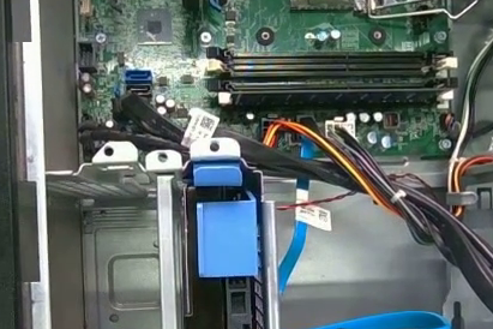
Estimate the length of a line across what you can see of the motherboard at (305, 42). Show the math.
Real size ≈ 24.3 cm
Edge pixels: (78, 42), (448, 42)
Apparent size = 448 - 78 = 370 px
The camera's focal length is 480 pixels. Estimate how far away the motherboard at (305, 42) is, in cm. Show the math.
Depth = focal length × real size / apparent size = 480 × 24.3 / 370 = 31.5 cm
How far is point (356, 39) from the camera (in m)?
0.31
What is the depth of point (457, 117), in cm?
32.4
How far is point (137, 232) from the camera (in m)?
0.32
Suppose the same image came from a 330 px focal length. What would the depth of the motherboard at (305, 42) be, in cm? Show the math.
Depth = focal length × real size / apparent size = 330 × 24.3 / 370 = 21.7 cm
